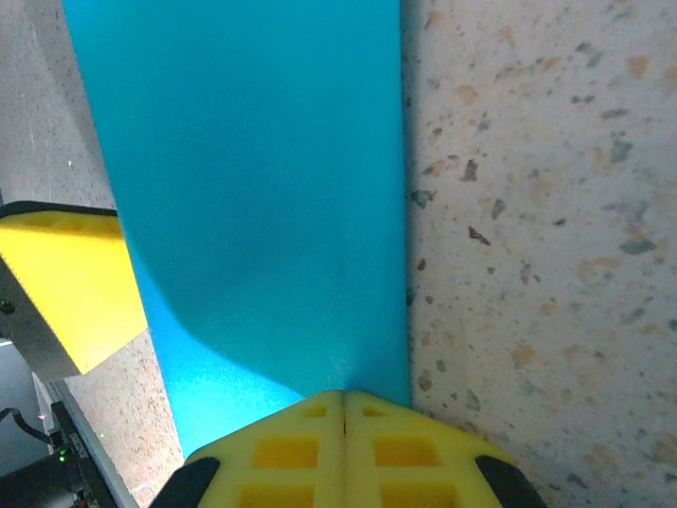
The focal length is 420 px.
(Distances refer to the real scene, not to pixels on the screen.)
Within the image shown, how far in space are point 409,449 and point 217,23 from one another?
86mm

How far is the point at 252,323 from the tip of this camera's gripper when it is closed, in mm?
30

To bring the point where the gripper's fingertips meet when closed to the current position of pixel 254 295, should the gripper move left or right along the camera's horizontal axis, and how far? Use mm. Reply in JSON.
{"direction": "left", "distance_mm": 21}

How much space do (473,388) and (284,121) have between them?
0.196 ft

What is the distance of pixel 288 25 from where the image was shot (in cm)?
7.3

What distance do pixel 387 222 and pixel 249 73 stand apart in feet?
0.129

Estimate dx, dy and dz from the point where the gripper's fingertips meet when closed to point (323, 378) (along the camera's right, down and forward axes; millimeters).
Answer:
(-5, -8, 0)

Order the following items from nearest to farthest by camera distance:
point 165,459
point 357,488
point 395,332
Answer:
point 357,488 < point 395,332 < point 165,459

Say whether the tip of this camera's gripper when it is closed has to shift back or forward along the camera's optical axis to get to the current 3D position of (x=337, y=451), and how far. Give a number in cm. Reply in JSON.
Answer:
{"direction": "back", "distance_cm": 2.8}

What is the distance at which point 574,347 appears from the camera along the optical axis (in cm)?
5.8

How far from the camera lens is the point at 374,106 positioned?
71 mm

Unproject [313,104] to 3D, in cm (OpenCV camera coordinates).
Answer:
(-0.5, -2.8, 7.6)

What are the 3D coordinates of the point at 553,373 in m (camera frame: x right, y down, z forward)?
(0.031, 0.017, 0.060)

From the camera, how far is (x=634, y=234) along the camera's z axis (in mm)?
50

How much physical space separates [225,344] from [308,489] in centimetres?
5.4

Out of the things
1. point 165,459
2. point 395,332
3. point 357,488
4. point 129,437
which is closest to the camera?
point 357,488

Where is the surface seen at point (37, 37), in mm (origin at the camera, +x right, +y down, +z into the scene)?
(-179, -130, 242)

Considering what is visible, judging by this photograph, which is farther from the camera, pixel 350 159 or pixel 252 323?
pixel 252 323

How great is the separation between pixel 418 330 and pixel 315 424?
25mm

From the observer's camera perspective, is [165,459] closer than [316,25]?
No

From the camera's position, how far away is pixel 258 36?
76mm

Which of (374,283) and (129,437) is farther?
(129,437)

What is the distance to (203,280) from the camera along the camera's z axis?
0.102 m

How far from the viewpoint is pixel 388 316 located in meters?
0.080

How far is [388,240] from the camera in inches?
2.99

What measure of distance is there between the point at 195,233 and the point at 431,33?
2.58 inches

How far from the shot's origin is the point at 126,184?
0.100 metres
